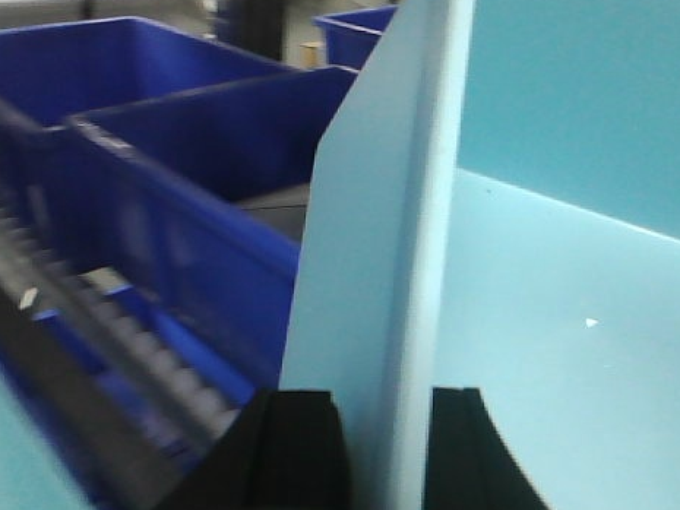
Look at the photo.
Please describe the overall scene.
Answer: A light-blue, smooth-walled object with a rounded edge fills much of the foreground, with two dark gripper fingers at the bottom of the view. Behind it, several dark blue open-topped containers stand beside grey and dark rails that run diagonally on the left. The background is blurry.
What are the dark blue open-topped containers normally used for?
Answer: Storing and carrying items.
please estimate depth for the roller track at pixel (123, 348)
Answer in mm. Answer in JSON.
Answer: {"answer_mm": 716}
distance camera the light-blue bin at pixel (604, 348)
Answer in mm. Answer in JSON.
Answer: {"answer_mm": 226}
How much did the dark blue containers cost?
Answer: The photo does not show their price.
